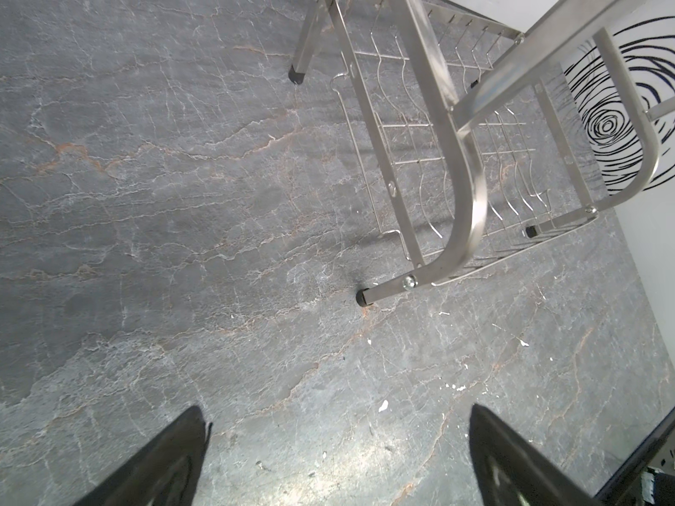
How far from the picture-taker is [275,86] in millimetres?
289

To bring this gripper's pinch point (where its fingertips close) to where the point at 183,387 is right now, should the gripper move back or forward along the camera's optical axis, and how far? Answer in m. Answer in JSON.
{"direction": "forward", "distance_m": 0.102}

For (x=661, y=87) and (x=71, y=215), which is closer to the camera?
(x=71, y=215)

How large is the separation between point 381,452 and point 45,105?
0.357 meters

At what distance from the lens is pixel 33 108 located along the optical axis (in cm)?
19.7

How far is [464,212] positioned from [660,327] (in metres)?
0.699

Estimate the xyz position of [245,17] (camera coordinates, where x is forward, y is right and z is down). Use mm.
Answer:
(294, -94, -226)

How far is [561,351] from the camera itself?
1.268ft

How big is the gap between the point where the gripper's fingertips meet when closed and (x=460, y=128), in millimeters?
137

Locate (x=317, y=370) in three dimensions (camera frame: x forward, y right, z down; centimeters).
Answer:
(23.7, -1.6, 9.3)

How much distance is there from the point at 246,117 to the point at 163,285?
158 millimetres

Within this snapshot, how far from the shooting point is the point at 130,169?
0.213 m

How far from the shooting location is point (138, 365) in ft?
0.615

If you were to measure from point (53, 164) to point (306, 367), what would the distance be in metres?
0.225

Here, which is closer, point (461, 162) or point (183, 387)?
point (461, 162)

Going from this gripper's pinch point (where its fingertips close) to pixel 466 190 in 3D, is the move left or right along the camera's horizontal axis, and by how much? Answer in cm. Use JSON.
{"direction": "right", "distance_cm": 6.7}

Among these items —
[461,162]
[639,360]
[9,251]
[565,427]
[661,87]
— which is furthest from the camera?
[661,87]

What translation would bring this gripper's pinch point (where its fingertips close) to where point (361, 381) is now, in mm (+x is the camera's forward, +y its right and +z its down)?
(158, 22, 56)

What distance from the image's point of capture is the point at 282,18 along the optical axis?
315mm

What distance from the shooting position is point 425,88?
155 millimetres

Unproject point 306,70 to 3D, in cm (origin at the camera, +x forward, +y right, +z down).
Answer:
(29.3, -3.2, -17.5)

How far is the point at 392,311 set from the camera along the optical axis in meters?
0.284

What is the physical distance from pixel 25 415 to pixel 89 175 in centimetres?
14.3

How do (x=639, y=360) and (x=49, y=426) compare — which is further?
(x=639, y=360)

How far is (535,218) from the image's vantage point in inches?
17.09

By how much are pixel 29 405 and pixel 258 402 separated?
0.130 meters

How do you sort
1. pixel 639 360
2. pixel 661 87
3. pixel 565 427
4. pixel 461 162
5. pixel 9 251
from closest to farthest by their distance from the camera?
1. pixel 461 162
2. pixel 9 251
3. pixel 565 427
4. pixel 639 360
5. pixel 661 87
